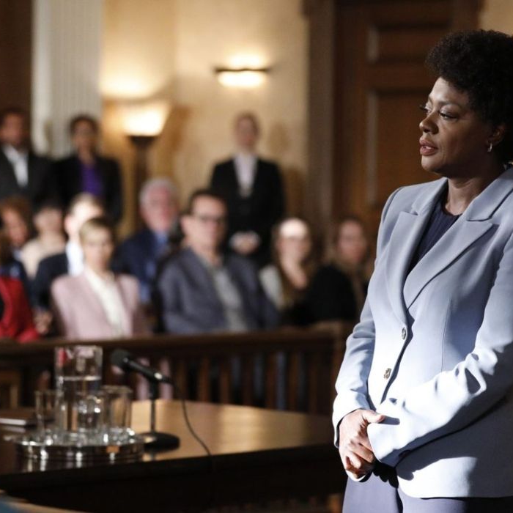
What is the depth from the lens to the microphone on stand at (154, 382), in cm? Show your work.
Edge pixels: (122, 349), (163, 451)
Real size across the view ≈ 25.7 cm
Size in pixels = √((163 - 122)² + (451 - 349)²) = 110 px
Focal length ≈ 1430 px
Distance = focal length · real size / size in pixels = 1430 · 25.7 / 110 = 334.1 cm
